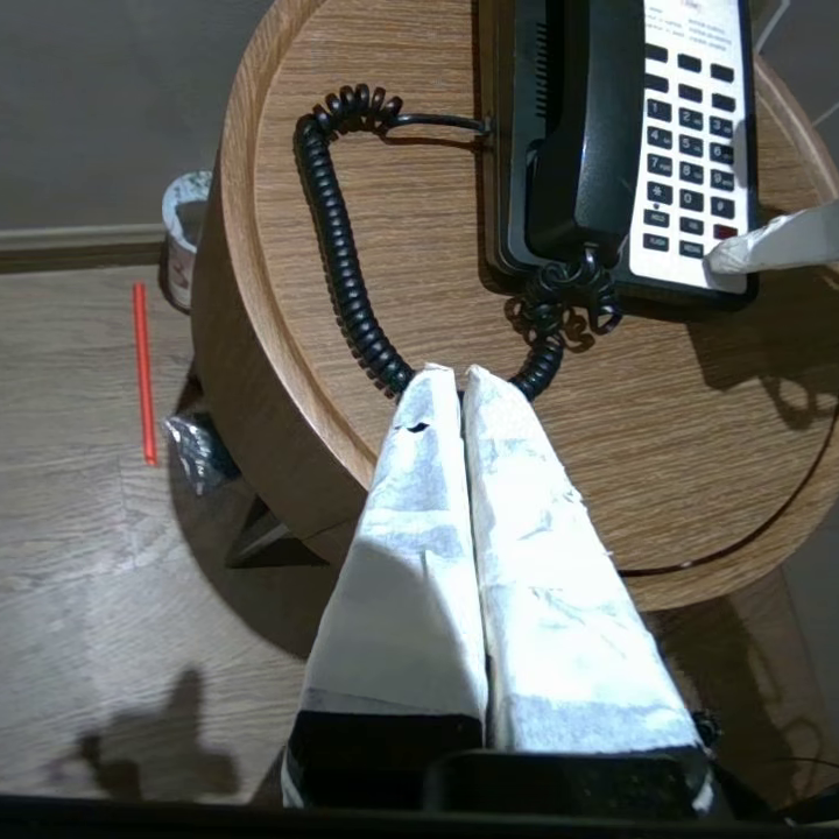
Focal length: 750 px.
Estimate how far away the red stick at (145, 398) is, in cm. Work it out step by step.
Actual size ≈ 23.2 cm
Opposite edges: (137, 283), (150, 464)
Apparent size = √((150 - 137)² + (464 - 283)²) = 181 px
Distance from the camera = focal length × actual size / apparent size = 750 × 23.2 / 181 = 96.1 cm
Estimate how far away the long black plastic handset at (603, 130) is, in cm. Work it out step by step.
Actual size ≈ 4.3 cm
Opposite edges: (550, 125), (640, 135)
Apparent size = √((640 - 550)² + (135 - 125)²) = 91 px
Distance from the camera = focal length × actual size / apparent size = 750 × 4.3 / 91 = 35.4 cm
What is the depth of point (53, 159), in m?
0.736
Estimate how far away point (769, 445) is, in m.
0.429
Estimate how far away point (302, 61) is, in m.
0.391
